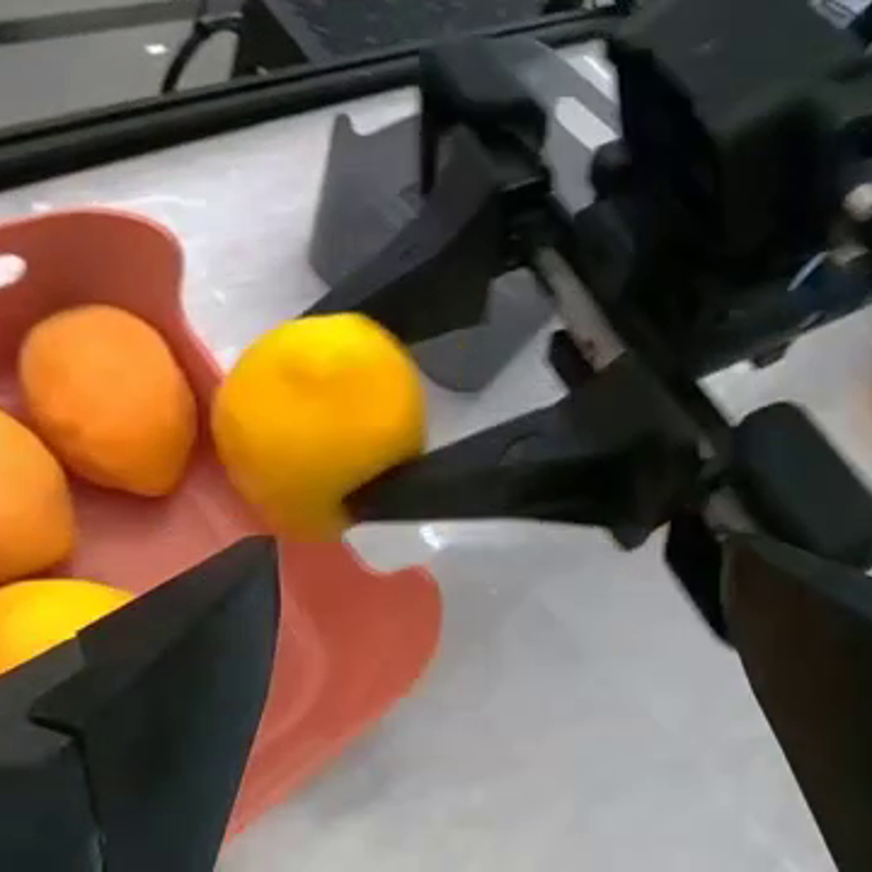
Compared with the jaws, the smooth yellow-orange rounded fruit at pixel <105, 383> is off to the left.
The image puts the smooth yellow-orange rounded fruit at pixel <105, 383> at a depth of 27.9 centimetres.
